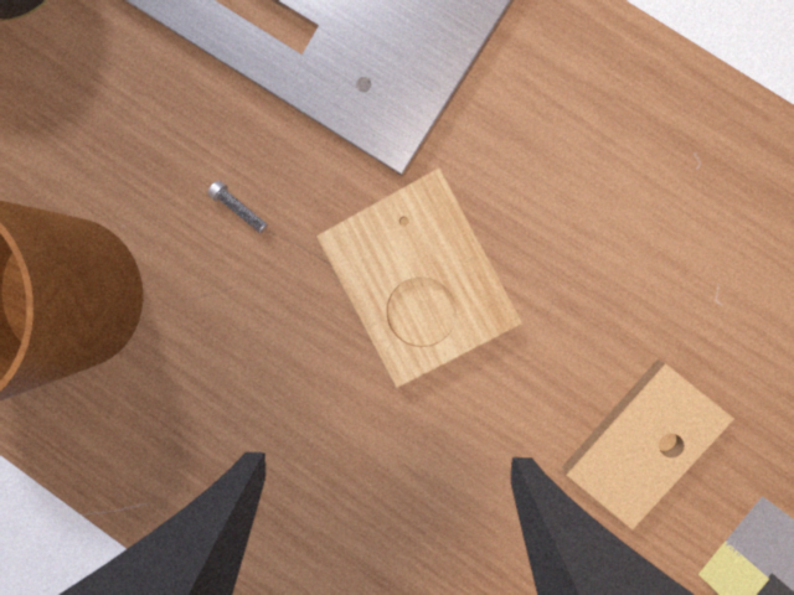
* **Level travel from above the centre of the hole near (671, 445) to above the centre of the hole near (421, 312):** 4.6 in
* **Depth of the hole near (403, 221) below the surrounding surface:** 0.2 in
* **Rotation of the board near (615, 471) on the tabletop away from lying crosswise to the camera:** 51 deg
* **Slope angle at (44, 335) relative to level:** 88 deg
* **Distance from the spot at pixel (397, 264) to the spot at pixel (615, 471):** 5.0 in
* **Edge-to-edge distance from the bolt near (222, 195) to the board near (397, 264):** 1.0 in
